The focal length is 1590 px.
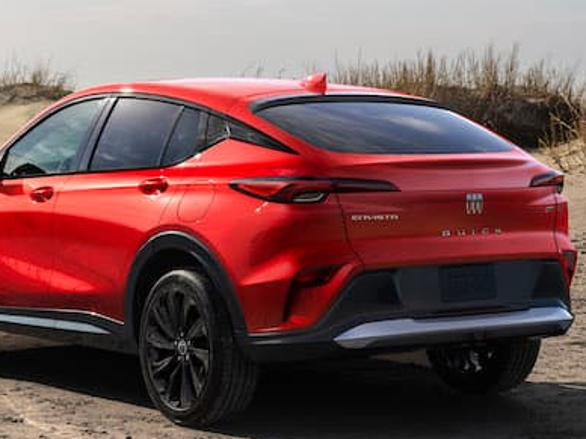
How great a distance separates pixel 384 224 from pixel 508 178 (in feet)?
2.60

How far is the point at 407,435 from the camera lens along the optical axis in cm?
833

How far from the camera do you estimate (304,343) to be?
24.6ft

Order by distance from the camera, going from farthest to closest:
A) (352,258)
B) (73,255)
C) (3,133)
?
(3,133)
(73,255)
(352,258)

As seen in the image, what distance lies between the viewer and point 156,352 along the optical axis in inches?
326

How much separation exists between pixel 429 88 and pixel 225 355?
839 inches

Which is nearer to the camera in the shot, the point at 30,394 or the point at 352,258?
the point at 352,258

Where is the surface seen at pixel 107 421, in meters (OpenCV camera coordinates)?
(-0.99, 1.08, 8.54)

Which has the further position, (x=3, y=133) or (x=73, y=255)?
(x=3, y=133)

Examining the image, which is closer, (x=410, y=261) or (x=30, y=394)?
(x=410, y=261)

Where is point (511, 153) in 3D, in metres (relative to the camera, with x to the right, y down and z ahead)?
(1.13, -0.34, 8.19)

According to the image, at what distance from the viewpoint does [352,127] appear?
26.2 feet

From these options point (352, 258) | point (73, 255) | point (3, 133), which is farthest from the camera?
point (3, 133)

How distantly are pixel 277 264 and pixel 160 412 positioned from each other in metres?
1.45

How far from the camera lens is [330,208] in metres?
7.46

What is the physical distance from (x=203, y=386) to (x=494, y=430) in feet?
5.31

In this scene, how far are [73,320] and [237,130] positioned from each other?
5.45 feet

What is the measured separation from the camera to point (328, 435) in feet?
27.2

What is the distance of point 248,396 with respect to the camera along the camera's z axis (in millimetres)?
7994

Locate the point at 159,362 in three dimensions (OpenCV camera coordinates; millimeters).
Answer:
(-694, 745, 8269)

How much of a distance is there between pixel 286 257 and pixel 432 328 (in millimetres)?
787

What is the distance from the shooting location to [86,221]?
28.6ft

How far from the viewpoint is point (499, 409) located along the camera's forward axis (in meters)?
9.07
